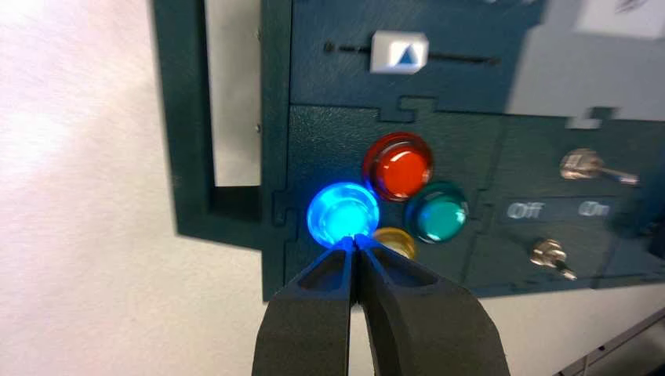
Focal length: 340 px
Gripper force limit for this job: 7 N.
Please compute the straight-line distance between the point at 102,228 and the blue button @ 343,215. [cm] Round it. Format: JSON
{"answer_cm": 18}
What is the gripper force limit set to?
7 N
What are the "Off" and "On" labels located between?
The two metal toggle switches
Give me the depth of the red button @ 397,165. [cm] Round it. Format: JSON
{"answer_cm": 14}
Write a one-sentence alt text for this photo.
A gripper reaches toward a dark control panel with colored buttons, toggle switches and a slider.
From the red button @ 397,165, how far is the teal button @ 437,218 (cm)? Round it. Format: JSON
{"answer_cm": 4}
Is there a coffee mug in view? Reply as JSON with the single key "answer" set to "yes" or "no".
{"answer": "no"}
